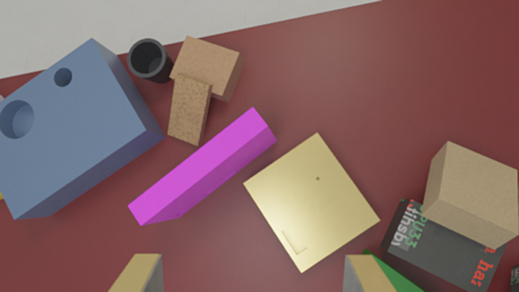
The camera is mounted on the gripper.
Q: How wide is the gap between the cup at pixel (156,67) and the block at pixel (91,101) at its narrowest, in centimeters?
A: 1.8
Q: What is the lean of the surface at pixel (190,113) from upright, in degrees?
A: 59
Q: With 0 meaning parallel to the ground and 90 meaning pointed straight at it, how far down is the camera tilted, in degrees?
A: 79
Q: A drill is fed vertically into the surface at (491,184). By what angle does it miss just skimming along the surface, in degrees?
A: 54
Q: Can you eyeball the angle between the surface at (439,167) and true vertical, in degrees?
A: 1
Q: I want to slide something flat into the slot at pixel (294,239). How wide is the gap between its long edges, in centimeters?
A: 1.5
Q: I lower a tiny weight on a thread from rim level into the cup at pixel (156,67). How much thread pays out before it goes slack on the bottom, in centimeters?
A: 4.1
